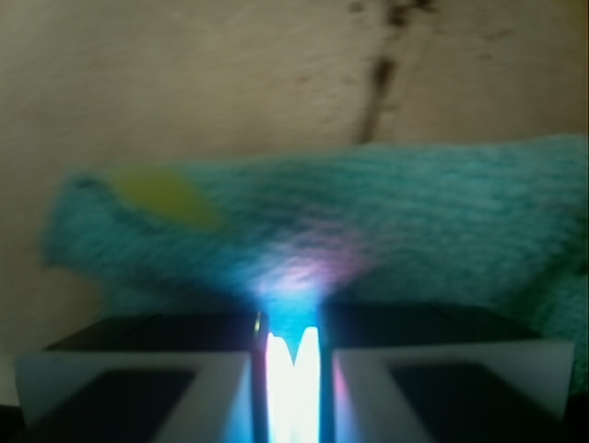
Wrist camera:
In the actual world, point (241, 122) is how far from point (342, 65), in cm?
2.3 cm
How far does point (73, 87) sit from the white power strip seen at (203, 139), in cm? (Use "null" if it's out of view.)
null
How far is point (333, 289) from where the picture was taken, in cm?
5.8 cm
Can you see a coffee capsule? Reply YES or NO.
NO
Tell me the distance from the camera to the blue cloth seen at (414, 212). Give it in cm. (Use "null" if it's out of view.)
5.8 cm
